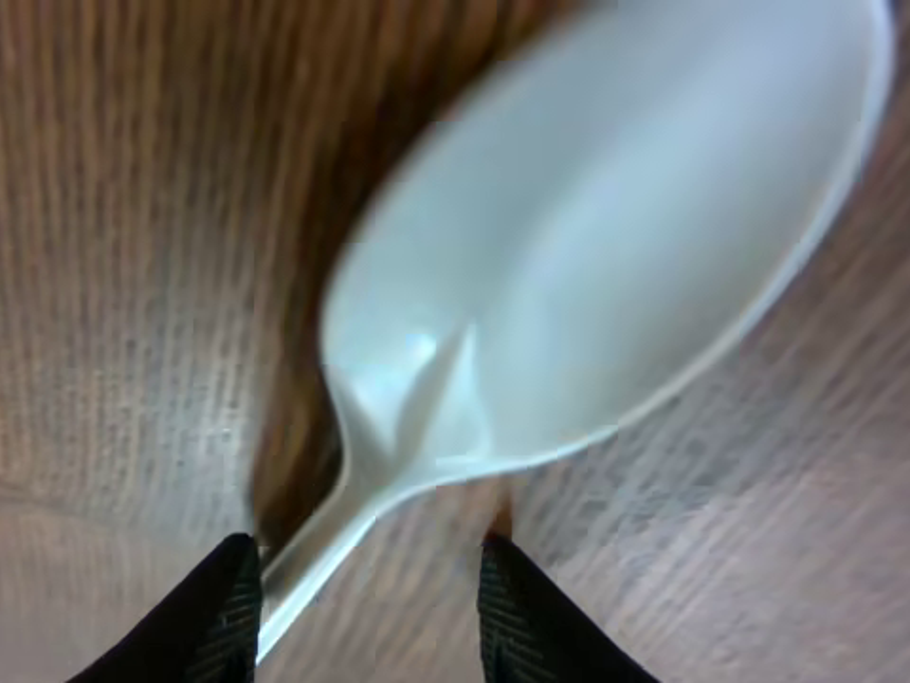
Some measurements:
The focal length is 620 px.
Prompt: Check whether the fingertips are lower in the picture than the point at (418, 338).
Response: Yes

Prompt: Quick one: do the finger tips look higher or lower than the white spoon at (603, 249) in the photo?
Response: Lower

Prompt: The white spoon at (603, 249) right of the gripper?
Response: Yes

